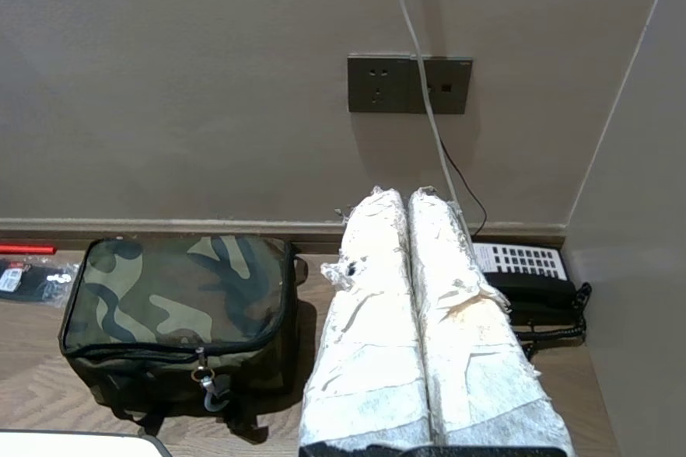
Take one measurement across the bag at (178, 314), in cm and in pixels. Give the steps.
Real size ~ 25.5 cm
Opposite edges: (176, 238), (181, 407)
Size in pixels = sqrt((181 - 176)**2 + (407 - 238)**2) = 169 px
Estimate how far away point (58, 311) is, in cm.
91.9
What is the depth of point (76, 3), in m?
0.668
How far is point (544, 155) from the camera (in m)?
0.839
